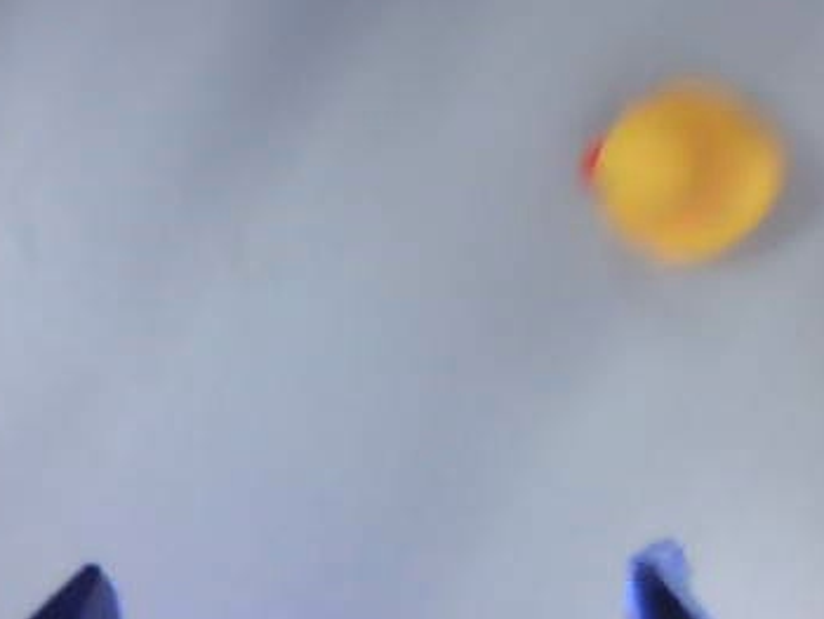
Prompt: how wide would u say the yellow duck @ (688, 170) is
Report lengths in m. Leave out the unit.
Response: 0.051

